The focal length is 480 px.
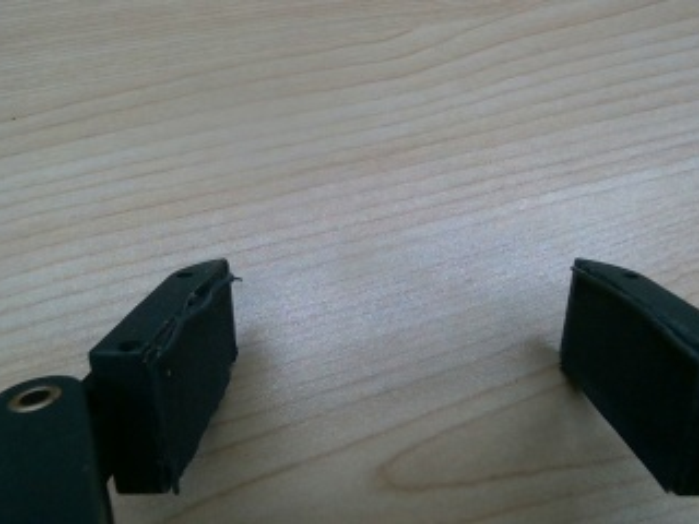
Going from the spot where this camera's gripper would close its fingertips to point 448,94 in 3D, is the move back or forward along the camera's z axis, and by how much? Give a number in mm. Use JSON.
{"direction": "forward", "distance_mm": 31}

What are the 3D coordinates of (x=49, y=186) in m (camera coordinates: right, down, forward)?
(-0.081, -0.020, 0.128)

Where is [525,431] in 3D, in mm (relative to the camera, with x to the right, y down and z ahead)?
(36, 35, 96)

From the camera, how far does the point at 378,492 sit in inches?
3.58

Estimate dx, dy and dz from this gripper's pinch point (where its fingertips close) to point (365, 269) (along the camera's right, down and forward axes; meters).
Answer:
(-0.006, -0.006, 0.001)

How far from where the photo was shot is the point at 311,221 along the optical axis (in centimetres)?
12.2

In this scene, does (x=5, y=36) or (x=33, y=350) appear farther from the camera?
(x=5, y=36)

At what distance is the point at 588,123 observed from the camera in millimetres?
138

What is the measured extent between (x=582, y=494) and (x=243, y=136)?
0.392ft

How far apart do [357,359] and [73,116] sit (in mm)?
112

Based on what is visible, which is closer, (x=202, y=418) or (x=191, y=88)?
(x=202, y=418)

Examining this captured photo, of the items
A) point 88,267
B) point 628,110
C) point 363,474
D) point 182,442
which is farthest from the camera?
point 628,110

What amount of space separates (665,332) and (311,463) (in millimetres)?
66

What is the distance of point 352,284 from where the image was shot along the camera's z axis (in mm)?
113

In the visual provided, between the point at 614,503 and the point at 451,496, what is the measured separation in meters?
0.031

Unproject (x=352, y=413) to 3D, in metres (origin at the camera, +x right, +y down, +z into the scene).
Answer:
(0.001, 0.031, 0.098)

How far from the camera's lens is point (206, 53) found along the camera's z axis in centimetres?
15.4

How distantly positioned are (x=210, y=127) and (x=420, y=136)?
0.061 m

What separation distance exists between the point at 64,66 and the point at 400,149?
112 mm

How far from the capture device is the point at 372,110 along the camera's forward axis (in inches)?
5.54

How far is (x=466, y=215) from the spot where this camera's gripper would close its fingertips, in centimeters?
2.9

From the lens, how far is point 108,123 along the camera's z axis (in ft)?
0.456

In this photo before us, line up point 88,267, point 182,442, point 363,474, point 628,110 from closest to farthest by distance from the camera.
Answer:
1. point 182,442
2. point 363,474
3. point 88,267
4. point 628,110

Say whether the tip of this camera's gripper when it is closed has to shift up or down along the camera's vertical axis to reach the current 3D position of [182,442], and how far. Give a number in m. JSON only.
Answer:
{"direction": "down", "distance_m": 0.019}

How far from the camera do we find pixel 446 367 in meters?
0.103

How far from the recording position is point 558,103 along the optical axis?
14.2 centimetres

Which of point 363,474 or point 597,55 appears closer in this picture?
point 363,474
